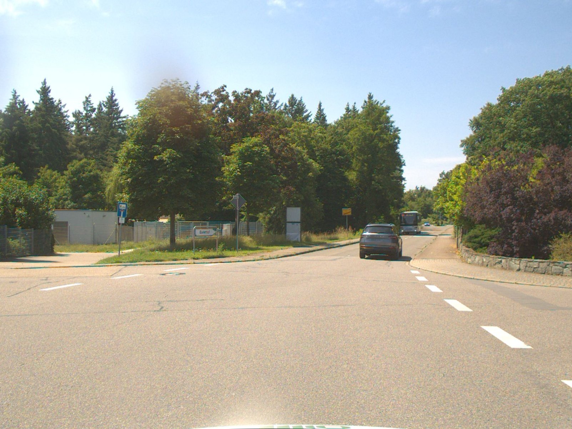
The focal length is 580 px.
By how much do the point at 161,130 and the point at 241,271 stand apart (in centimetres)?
1686

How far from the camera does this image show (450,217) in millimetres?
30412

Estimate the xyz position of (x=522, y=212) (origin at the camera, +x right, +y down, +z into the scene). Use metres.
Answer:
(9.03, -0.09, 22.22)

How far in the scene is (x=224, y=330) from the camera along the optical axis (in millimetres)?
7939

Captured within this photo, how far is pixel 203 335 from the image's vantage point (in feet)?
25.0

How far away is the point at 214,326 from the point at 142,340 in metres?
1.27

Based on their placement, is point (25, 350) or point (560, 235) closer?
point (25, 350)

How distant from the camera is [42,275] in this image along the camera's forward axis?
1702 cm

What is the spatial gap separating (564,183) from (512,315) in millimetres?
13223

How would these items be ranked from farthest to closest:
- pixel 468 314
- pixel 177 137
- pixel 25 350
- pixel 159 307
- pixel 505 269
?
pixel 177 137 → pixel 505 269 → pixel 159 307 → pixel 468 314 → pixel 25 350

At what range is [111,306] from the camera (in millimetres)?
10239

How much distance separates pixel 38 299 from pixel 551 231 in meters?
17.3

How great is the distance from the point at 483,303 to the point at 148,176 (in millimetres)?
24559

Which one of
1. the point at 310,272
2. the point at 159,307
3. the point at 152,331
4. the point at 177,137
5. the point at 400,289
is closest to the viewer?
the point at 152,331

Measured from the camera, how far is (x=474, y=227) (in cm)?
2902

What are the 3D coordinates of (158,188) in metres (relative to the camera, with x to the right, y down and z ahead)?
(-7.15, -1.39, 32.17)

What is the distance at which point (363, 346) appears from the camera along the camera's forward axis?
7.06 m

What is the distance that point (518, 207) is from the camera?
2217 centimetres

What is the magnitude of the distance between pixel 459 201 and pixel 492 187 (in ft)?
22.4

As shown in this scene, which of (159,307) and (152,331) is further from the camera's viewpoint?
(159,307)

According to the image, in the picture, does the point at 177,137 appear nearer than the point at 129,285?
No

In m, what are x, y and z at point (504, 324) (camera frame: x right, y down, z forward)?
(3.29, 1.57, 8.75)

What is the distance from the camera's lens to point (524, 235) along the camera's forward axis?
20.9 metres
